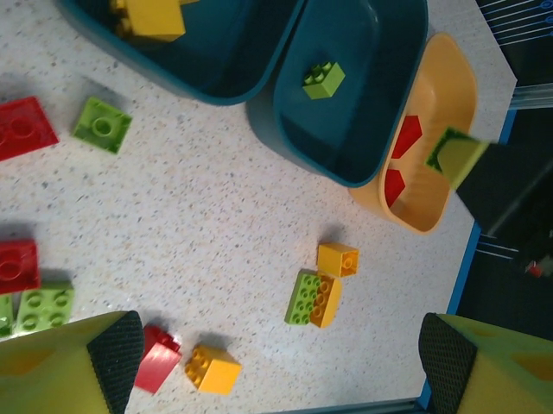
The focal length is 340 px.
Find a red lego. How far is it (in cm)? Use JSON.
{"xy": [26, 128], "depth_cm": 21.4}
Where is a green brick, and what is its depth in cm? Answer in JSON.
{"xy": [102, 125], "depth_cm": 24.1}
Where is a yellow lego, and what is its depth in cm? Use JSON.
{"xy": [212, 370], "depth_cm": 31.8}
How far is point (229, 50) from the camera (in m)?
0.308
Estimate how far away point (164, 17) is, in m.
0.242
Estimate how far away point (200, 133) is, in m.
0.308
